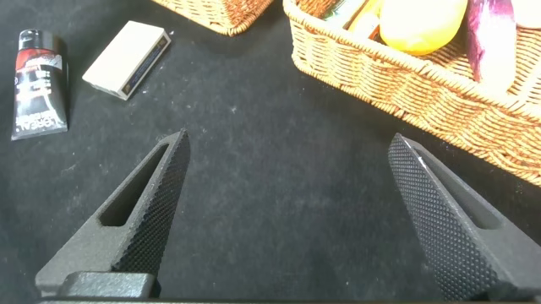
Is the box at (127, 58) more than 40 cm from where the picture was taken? no
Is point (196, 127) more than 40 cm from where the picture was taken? no
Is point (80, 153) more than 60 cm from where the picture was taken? no
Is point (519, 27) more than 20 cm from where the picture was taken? yes
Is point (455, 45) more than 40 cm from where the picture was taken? no
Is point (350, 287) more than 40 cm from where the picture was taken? no
